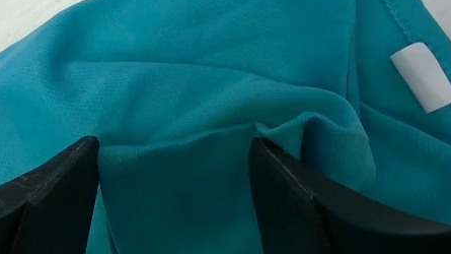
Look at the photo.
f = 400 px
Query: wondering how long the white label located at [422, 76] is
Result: 0.026 meters.
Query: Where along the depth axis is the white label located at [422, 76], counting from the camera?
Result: 0.153 meters.
